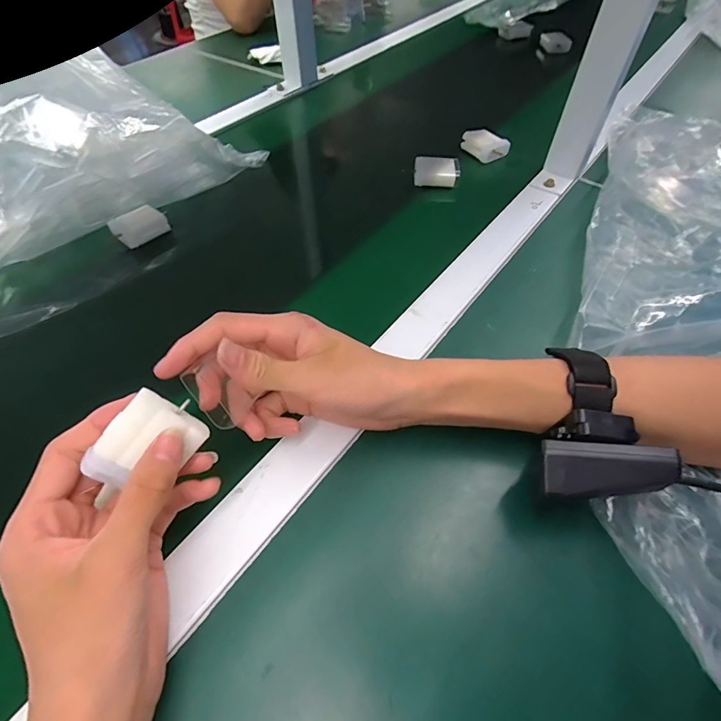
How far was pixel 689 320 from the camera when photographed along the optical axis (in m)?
0.341

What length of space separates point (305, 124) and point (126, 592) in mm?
723

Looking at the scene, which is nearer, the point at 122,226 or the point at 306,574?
the point at 306,574

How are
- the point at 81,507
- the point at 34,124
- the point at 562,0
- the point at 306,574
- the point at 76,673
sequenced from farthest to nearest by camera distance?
the point at 562,0
the point at 34,124
the point at 306,574
the point at 81,507
the point at 76,673

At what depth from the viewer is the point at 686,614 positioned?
19.1cm

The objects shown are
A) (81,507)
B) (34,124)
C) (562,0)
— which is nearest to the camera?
(81,507)

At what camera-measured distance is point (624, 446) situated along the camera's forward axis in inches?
8.91

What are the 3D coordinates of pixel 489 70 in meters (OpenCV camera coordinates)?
(0.268, -0.603, 0.857)

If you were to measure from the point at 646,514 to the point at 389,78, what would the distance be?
3.945 feet

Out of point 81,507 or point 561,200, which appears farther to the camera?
point 561,200

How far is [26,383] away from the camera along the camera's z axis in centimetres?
93.5

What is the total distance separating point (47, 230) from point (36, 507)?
349 millimetres

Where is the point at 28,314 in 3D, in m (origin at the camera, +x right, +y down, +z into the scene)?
(-0.367, -0.051, 0.456)

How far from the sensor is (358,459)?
0.286 metres

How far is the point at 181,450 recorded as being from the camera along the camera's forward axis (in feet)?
0.705

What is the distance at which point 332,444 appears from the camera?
28.7 centimetres

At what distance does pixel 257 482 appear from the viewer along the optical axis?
274mm

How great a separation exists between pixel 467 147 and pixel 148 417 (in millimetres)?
508

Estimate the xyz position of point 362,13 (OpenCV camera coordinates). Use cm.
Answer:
(0.3, -71.5, 84.7)

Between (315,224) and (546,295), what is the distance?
0.592 meters

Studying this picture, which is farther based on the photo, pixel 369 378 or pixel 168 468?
pixel 369 378

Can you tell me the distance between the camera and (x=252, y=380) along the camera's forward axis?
0.231 metres

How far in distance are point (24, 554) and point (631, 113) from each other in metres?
0.768
